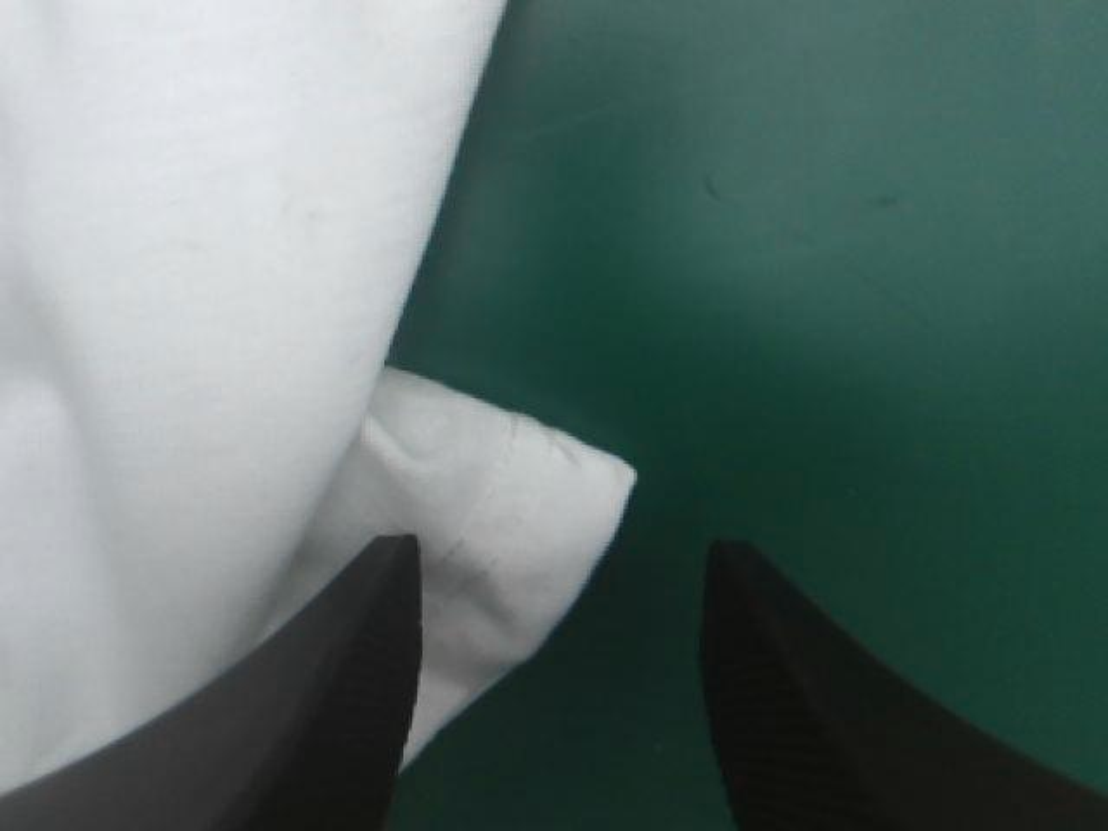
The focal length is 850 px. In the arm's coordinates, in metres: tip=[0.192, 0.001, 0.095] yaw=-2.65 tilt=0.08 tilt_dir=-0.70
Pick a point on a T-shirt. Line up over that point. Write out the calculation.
T-shirt: pixel (502, 494)
Going straight down, the gripper lands at: (562, 573)
Offset right in the picture ≈ -0.010 m
Offset up in the picture ≈ 0.012 m
Picture right, in the arm's axes = (cos(yaw), sin(yaw)) = (cos(-2.65), sin(-2.65)) = (-0.882, -0.472)
Picture up, in the arm's axes = (-sin(yaw), cos(yaw)) = (0.472, -0.882)
Move = offset right · picture right + offset up · picture up = -0.010 · (-0.882, -0.472) + 0.012 · (0.472, -0.882) = (0.014, -0.006) m
Target = tip + move = (0.192, 0.001) + (0.014, -0.006) = (0.206, -0.005) m
Length of the move = √(0.014² + (-0.006)²) = 0.015 m
Lined up before the move (within 0.02 m)? 0.015 < 0.02, so yes
